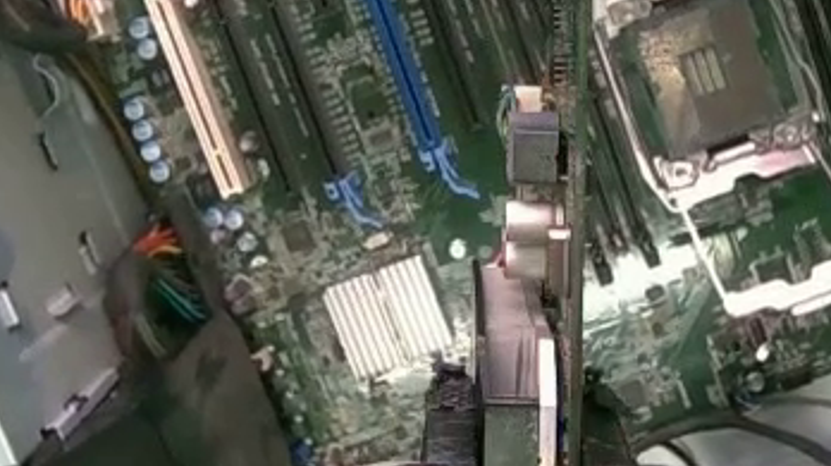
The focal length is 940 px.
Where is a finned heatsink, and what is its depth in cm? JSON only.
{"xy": [383, 316], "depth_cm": 39.2}
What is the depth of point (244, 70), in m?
0.379
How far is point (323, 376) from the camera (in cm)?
39.9
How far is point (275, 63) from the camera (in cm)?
38.4
